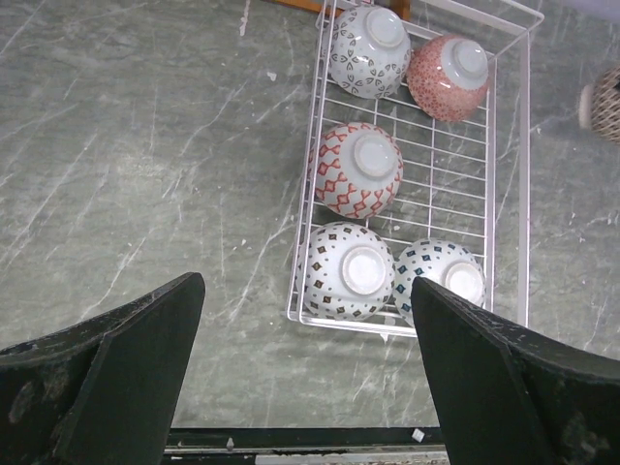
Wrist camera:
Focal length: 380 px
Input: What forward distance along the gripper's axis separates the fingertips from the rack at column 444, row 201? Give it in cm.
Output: 30.5 cm
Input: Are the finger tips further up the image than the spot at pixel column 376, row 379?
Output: yes
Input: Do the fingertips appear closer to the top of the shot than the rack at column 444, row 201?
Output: no
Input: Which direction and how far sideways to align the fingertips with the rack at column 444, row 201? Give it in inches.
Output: 7.4 in to the right
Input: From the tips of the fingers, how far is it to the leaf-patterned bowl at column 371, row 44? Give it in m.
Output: 0.371 m
